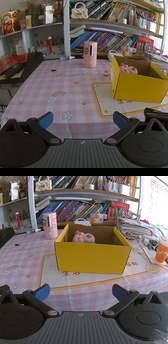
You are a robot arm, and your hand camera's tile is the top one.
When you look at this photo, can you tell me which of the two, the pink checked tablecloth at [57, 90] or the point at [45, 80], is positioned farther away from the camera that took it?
the point at [45, 80]
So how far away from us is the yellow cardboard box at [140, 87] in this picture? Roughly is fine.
31 cm
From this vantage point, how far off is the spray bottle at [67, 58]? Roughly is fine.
71 cm
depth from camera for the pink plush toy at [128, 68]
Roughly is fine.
44 cm
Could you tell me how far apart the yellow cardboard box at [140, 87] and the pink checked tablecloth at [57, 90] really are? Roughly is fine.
33 cm
